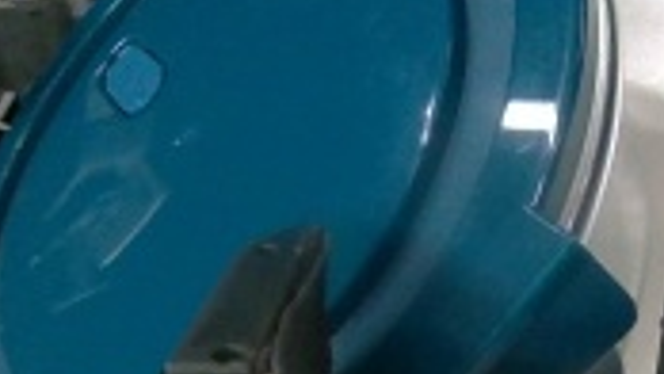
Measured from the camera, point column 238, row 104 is 0.188 m away.
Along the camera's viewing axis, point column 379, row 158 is 0.141 m out.
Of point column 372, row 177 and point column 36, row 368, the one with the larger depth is point column 36, row 368.
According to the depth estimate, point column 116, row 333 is 0.179 m from the camera.
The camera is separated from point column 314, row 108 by 0.169 m.
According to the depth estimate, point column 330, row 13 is 0.181 m from the camera.
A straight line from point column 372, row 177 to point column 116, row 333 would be 0.073 m long.
